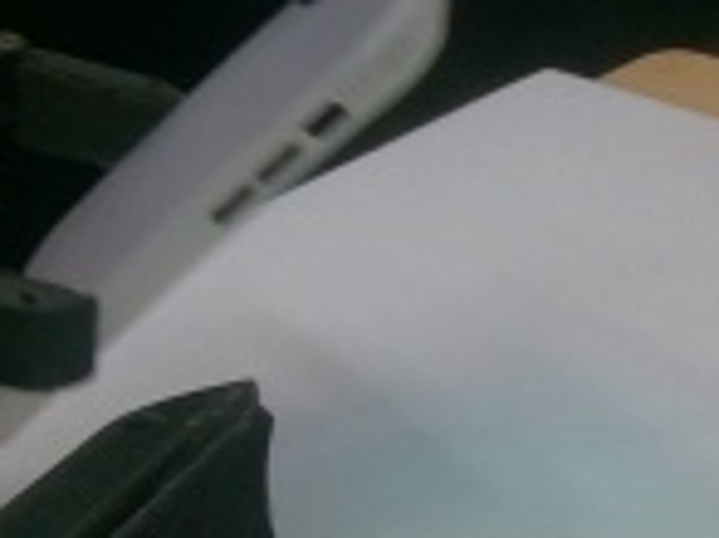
Can you see whether point (692,525) or point (388,41) is farther from the camera?
point (692,525)

Tell me how much more distant point (100,158) is than point (75,359). Use cm. Say it as you would aloud.
seven centimetres

Give me the range from the camera to point (222,202). Use cm. Say it as you would aloud.
twenty-one centimetres

Report the depth value at point (310,251). Use cm. Say it as you would aloud.
fifty-four centimetres

What depth would a depth sensor at the camera report for point (560,369)? Use cm. Say it as you would aloud.
forty centimetres

Distance from point (100,158) to point (388,41)? Use cm. Say it as you would aloud.
thirteen centimetres

